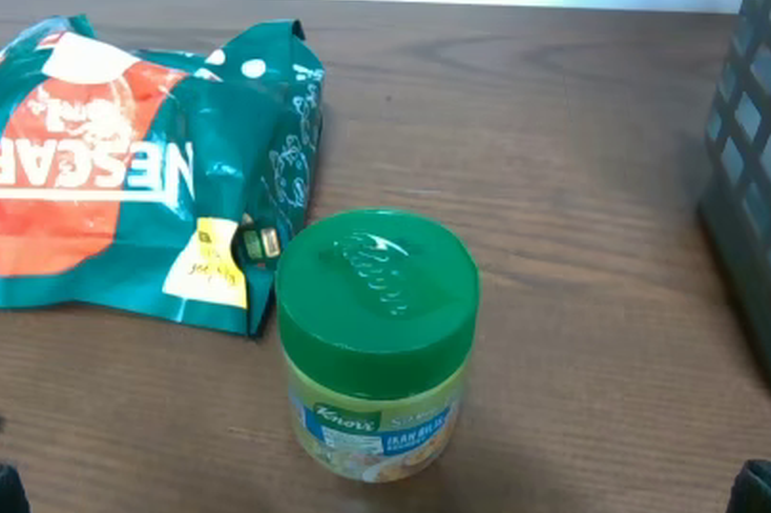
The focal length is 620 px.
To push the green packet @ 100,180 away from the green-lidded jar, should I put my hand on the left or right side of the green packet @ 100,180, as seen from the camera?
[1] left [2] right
2

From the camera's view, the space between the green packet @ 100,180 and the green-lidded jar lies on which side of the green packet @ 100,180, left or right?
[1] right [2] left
1

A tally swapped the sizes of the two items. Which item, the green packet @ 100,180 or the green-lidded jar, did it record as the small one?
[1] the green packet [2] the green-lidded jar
1

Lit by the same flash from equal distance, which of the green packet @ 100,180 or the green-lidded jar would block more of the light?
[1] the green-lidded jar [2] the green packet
2

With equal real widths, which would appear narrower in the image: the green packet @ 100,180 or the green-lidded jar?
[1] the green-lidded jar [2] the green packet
2

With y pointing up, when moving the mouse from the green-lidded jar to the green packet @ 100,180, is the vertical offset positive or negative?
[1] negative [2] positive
2

